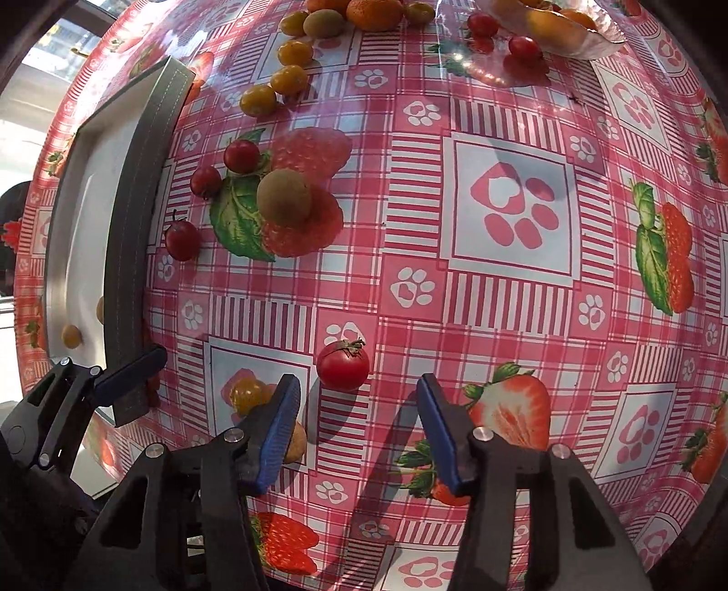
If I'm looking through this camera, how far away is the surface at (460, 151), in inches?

~5 in

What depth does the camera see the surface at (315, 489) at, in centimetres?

~14 cm

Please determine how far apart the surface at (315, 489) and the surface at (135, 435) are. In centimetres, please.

~19 cm

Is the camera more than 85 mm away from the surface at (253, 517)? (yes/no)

yes

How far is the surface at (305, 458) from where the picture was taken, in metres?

~0.14 m

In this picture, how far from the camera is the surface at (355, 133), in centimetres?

~13 cm

